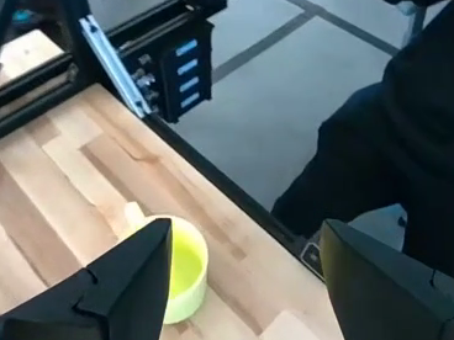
jaw tips to the yellow mug @ (x=188, y=244) forward along the gripper's axis - 24.2 centimetres
the yellow mug @ (x=188, y=244) offset left or right of the fingertips - 4.0 centimetres left
Cam-frame end effector up/down to face the yellow mug @ (x=188, y=244) - down
